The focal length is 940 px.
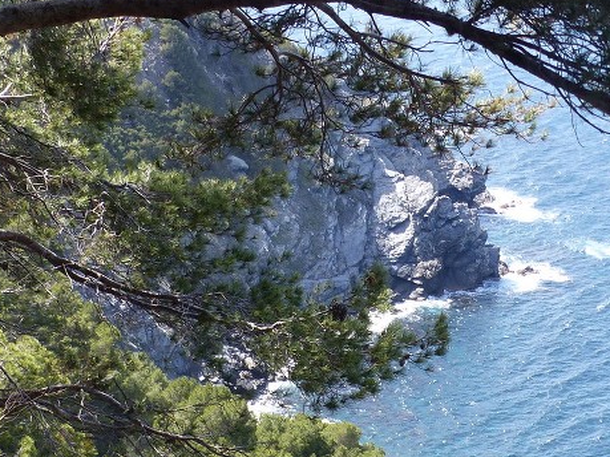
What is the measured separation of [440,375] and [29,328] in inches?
1167

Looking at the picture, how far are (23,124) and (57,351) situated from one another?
14.8 ft

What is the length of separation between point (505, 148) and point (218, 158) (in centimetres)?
5714

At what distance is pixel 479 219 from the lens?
4557cm

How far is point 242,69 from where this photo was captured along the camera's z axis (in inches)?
1958

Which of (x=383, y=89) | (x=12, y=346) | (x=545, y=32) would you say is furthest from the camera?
(x=12, y=346)

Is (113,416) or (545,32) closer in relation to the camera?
(545,32)

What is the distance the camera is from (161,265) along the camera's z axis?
20.5 feet

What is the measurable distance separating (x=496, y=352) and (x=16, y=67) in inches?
1260

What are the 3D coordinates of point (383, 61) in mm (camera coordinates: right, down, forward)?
(486, -1011, 5777)

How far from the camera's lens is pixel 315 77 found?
6005mm

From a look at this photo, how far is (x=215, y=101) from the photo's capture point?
156ft

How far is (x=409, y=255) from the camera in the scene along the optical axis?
45116mm

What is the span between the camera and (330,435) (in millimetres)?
22484

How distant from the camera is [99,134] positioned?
790cm

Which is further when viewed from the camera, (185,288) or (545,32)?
(185,288)

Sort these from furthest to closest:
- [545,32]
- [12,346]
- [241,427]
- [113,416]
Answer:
[241,427] → [12,346] → [113,416] → [545,32]

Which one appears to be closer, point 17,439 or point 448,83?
point 448,83

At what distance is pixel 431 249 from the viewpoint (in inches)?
1764

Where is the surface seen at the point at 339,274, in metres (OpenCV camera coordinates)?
(1.73, 2.27, 45.95)

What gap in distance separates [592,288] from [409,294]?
28.7ft

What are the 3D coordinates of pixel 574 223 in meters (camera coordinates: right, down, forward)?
(13.71, -0.25, 46.57)

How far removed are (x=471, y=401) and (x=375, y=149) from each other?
750 inches
